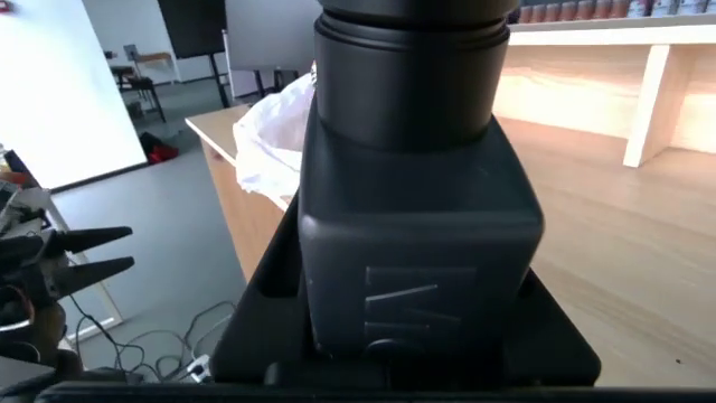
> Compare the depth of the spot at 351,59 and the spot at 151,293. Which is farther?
spot at 151,293
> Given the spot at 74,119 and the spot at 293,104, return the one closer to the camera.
spot at 293,104
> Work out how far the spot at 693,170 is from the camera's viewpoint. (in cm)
47.0
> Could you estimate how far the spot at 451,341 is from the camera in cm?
6.9
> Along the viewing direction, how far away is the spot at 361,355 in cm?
7.2
